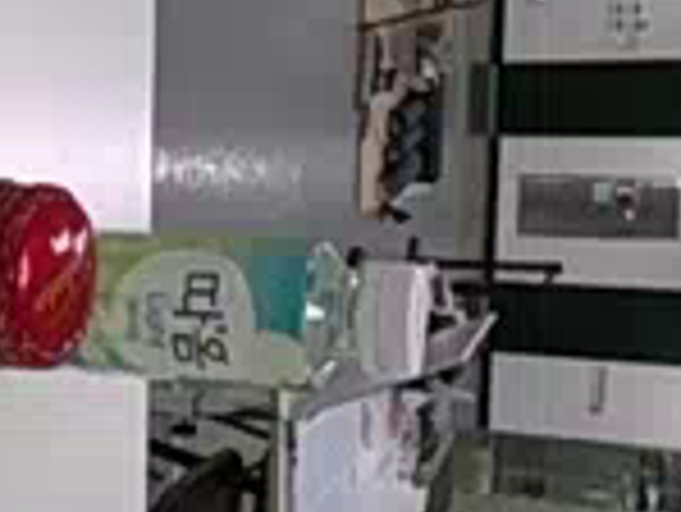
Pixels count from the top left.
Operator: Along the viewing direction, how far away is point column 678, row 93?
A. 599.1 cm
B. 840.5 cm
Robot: B. 840.5 cm
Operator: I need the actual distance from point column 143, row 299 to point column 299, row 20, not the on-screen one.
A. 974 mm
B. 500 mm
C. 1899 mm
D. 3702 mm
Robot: D. 3702 mm
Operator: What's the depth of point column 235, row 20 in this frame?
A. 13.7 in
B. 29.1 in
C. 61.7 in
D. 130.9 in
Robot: D. 130.9 in
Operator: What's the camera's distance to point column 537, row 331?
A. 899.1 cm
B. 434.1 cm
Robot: A. 899.1 cm
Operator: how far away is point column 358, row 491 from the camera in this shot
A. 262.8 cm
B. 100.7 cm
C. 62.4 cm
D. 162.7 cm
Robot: D. 162.7 cm
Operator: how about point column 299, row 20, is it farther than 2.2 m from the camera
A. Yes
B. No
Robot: A. Yes
